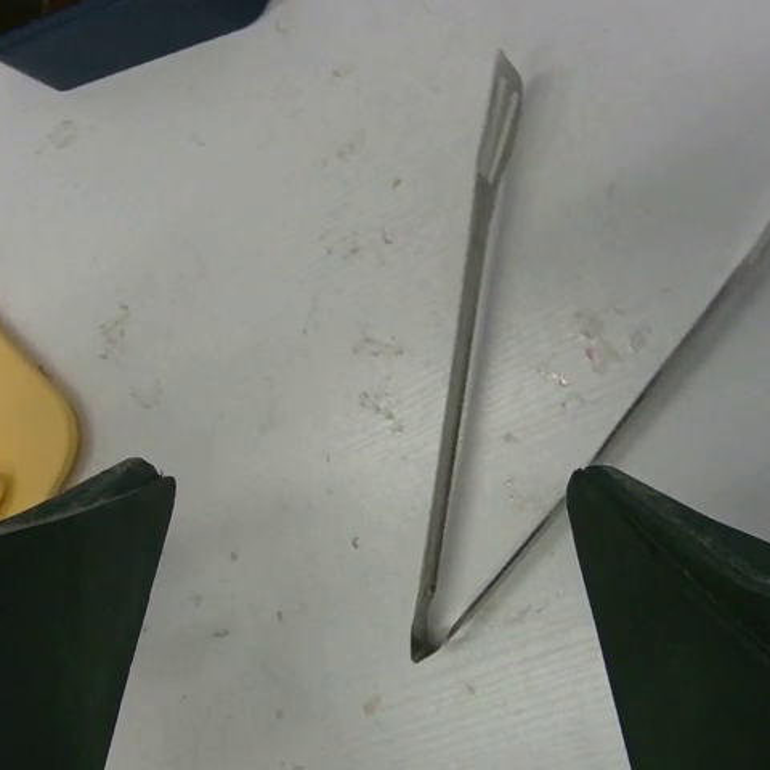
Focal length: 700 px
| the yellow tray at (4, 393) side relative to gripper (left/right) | left |
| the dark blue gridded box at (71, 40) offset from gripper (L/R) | left 177 millimetres |
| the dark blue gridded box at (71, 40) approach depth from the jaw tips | 332 millimetres |
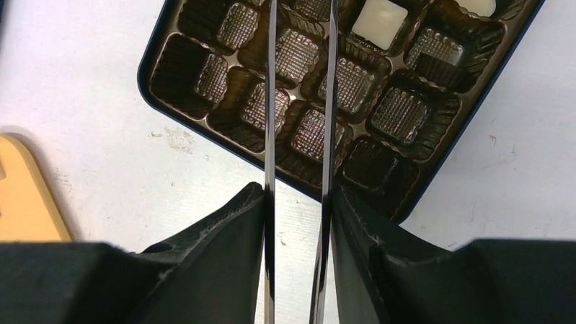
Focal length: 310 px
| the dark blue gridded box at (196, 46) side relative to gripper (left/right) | left |
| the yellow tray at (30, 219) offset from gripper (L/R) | left 246 millimetres |
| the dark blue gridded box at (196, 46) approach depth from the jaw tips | 103 millimetres |
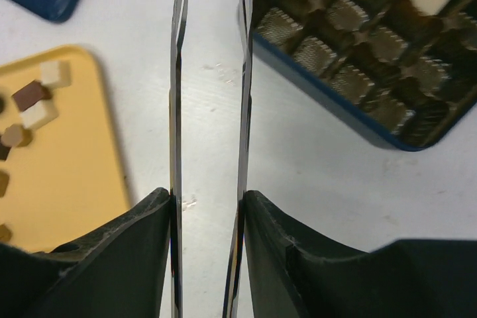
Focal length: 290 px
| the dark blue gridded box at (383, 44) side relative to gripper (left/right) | right |
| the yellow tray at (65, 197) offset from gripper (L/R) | left 165 millimetres |
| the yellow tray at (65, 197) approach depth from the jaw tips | 95 millimetres |
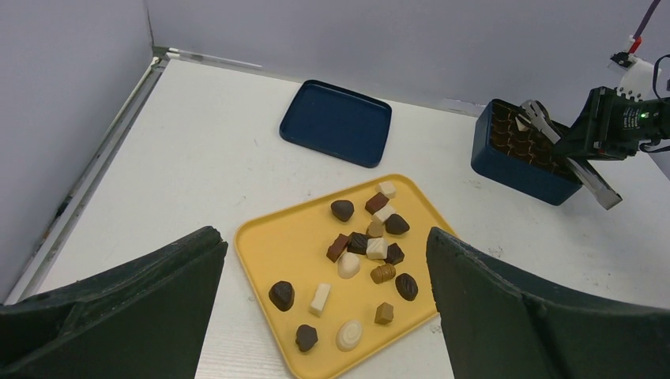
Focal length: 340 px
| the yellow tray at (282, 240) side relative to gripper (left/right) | left |
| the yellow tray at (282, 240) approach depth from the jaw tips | 163 millimetres |
